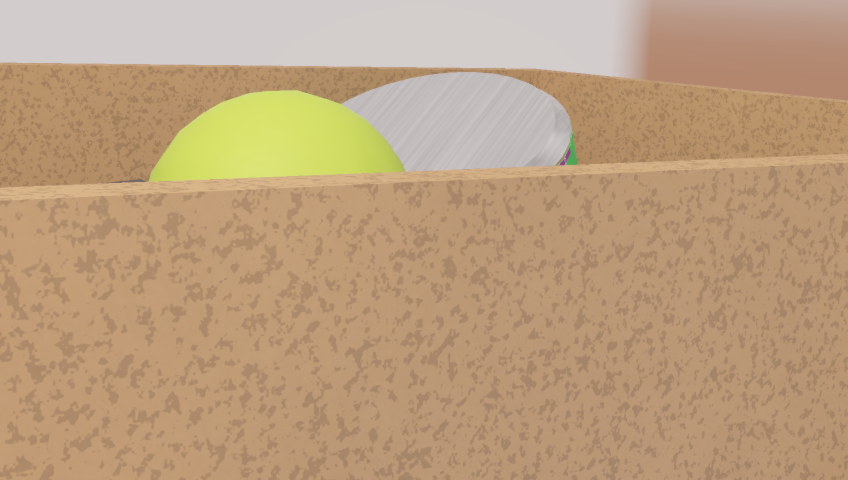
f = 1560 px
Of pixel (93, 265) and pixel (571, 105), is the latter farther from the camera? Yes or no?
yes

Estimate depth: pixel (15, 437). I need it in metres. Number only.
0.182

Which is nearer to the camera, would you say: pixel (402, 337) or pixel (310, 82)?
pixel (402, 337)

Distance from camera: which is greater, pixel (443, 385) or pixel (151, 379)?
pixel (443, 385)

Distance, pixel (402, 337) to pixel (443, 385) in metres? Number only.
0.011

What distance is there between pixel (93, 265) and pixel (15, 437) in metres? Number only.
0.022

